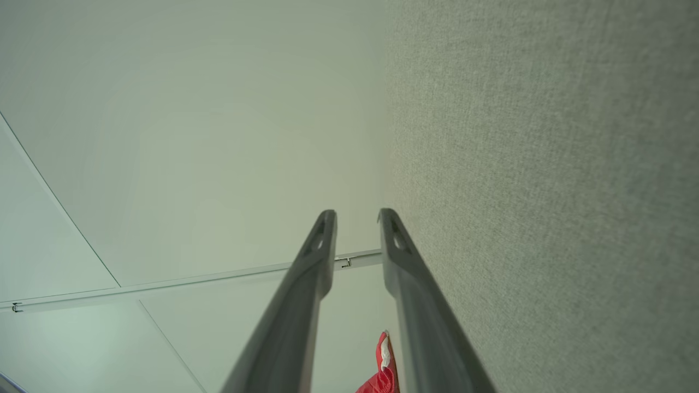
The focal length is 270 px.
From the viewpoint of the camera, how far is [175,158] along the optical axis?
0.66 metres

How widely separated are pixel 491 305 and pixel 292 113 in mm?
608

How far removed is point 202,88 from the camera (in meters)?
0.60

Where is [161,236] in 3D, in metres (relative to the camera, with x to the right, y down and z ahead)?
(-0.529, 0.117, 0.749)

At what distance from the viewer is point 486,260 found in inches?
6.62

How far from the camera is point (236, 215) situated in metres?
0.74

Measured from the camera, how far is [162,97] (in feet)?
1.96

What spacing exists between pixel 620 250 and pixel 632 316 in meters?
0.03

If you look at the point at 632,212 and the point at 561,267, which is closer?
the point at 632,212

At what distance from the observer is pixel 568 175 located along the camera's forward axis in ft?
0.35

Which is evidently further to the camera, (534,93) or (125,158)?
(125,158)

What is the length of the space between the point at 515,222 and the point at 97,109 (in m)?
0.82

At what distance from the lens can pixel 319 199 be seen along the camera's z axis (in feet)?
2.58

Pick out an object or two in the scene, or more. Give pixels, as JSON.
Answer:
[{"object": "garment", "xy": [383, 370]}]

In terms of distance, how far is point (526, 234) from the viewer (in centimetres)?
13.3

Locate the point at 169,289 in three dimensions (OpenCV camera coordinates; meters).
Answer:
(-0.540, 0.283, 0.794)

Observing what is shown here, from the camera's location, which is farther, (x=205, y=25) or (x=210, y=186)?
(x=210, y=186)

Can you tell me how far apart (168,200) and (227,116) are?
0.28 metres
